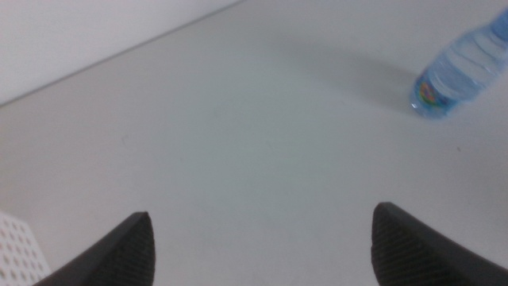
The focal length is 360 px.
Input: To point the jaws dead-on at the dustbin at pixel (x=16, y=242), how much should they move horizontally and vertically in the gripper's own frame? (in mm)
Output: Jog 222 mm left and 136 mm down.
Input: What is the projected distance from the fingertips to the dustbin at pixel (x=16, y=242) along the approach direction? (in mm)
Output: Around 176 mm forward.
